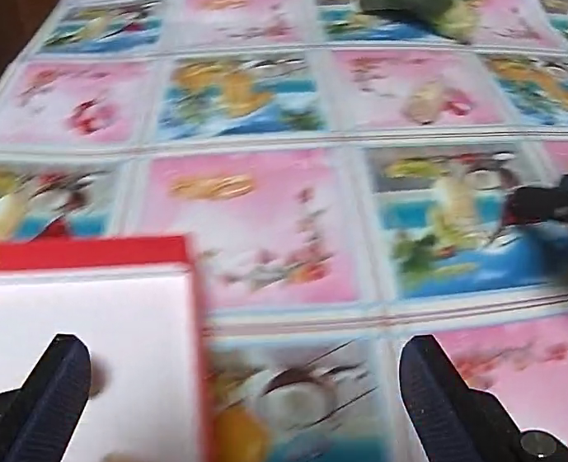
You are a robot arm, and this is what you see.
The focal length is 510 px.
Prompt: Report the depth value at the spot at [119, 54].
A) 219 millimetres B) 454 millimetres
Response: B) 454 millimetres

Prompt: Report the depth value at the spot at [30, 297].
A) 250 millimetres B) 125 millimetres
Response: A) 250 millimetres

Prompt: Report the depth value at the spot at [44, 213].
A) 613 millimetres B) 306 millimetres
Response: B) 306 millimetres

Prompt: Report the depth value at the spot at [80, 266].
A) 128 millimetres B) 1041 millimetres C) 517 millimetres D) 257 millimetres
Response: D) 257 millimetres

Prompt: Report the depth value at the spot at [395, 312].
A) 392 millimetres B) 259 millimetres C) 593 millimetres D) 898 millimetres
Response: B) 259 millimetres

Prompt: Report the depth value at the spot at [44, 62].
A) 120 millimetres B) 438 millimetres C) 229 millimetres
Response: B) 438 millimetres

